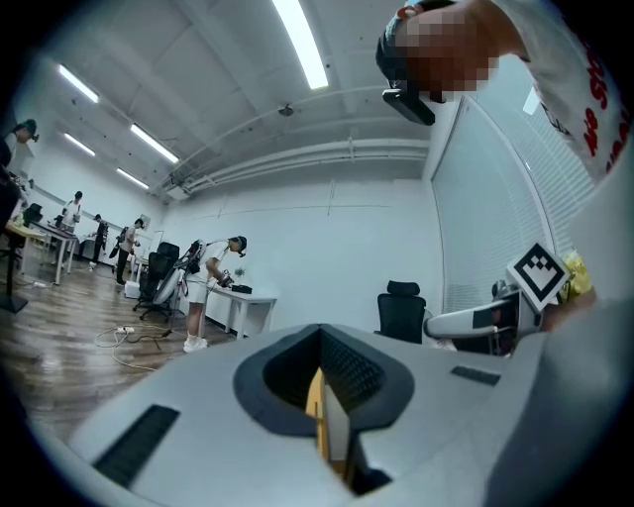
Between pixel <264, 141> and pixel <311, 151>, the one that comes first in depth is pixel <311, 151>.
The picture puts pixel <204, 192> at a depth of 12 ft.
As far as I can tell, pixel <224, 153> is 9 ft from the camera.
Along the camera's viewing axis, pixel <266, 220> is 8 ft out.
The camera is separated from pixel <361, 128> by 7 ft.
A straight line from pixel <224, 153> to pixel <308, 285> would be 11 ft long.
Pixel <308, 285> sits 6 ft from the camera.
